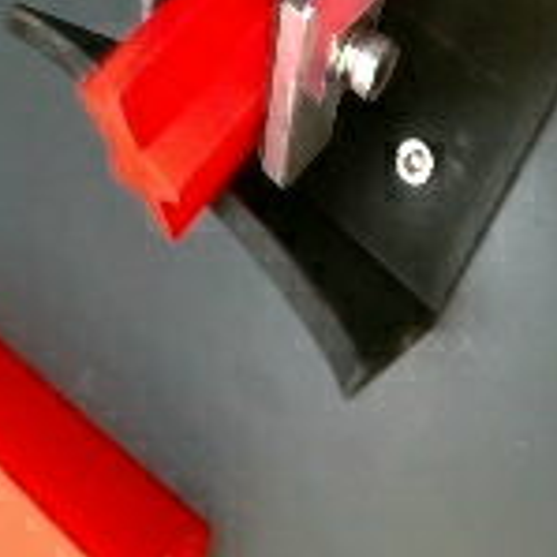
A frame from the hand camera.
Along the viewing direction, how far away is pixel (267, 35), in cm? 13.9 cm
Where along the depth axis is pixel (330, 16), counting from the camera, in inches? 4.6 in
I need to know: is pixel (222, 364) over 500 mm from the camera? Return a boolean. false
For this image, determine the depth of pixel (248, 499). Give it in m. 0.213 m
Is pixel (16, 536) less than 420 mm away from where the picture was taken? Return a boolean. true
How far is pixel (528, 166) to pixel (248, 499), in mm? 122 mm
